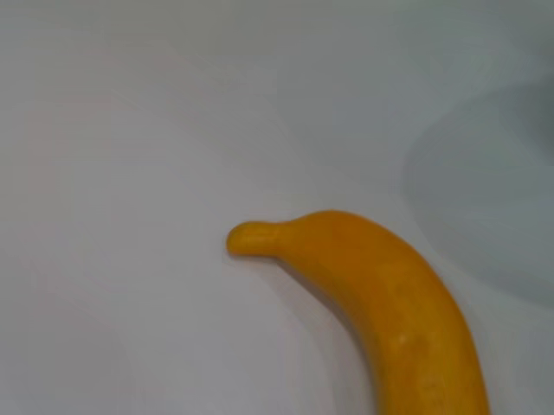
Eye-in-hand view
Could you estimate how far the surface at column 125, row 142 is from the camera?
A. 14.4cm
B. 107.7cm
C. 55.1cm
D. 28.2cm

D

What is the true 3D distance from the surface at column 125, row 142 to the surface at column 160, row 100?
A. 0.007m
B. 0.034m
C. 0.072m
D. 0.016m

B

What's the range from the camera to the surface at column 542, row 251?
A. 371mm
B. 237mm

B

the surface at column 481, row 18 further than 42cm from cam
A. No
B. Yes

A

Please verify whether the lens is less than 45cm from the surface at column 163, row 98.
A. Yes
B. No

A

